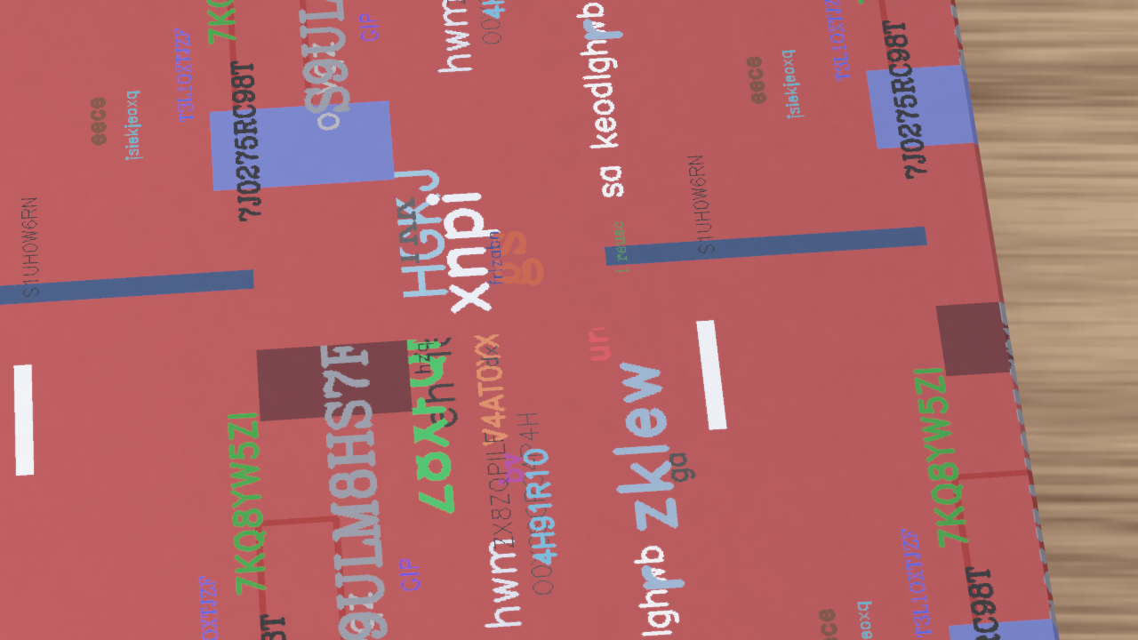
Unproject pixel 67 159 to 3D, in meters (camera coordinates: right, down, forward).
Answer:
(-0.076, -0.024, 0.755)

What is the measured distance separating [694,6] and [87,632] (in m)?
0.145

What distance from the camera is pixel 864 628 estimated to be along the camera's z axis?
2.318ft

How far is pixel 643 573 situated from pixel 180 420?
0.073 m

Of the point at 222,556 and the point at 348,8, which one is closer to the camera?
the point at 222,556

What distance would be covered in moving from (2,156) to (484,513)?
98 mm

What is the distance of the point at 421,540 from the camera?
71.5 centimetres

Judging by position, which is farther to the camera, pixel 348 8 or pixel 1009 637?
pixel 348 8

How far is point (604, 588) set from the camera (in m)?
0.710

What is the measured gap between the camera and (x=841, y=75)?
0.765m

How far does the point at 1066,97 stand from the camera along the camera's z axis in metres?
0.834

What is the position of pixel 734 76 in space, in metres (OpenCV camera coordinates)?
(0.026, -0.038, 0.765)

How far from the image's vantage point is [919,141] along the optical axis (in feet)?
2.485

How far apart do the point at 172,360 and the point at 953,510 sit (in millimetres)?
117

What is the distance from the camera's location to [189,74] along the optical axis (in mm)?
765

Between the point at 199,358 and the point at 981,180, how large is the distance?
0.400 feet

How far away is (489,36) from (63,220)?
0.240ft

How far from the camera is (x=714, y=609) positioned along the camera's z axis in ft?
2.324

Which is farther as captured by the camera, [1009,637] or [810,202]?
[810,202]

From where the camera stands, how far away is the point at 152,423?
2.384ft

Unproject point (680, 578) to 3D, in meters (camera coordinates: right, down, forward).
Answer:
(0.016, 0.037, 0.711)
